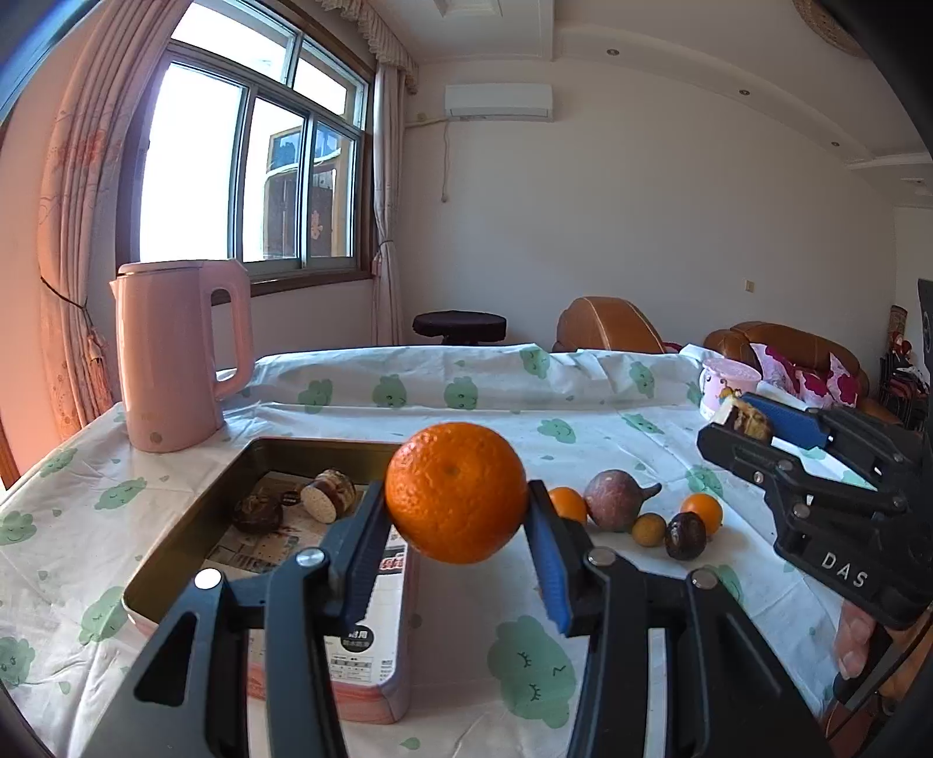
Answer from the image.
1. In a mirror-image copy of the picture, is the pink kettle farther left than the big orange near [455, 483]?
No
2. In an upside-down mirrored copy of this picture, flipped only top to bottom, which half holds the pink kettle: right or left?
Left
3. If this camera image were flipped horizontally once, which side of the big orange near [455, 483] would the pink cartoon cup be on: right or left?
Left
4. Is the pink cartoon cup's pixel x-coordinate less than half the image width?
No
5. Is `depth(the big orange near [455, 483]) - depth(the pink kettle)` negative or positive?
Negative
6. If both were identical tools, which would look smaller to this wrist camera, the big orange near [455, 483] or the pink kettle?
The pink kettle
